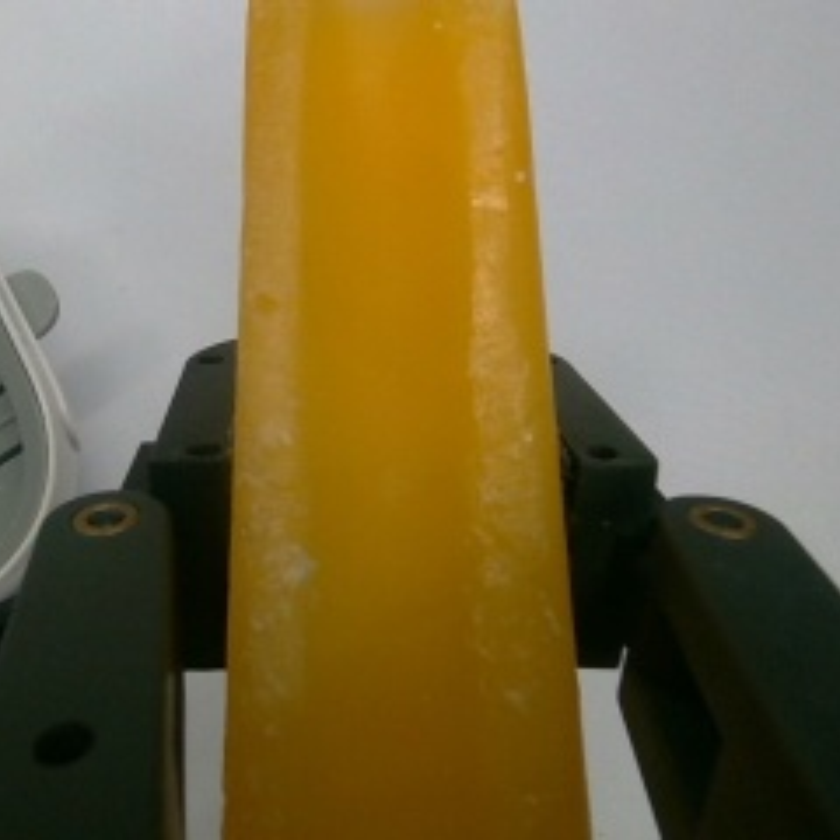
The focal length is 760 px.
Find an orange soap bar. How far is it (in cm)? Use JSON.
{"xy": [400, 631], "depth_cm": 6.9}
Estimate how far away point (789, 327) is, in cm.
25.7
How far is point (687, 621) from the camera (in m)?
0.068
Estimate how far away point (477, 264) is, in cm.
7.8
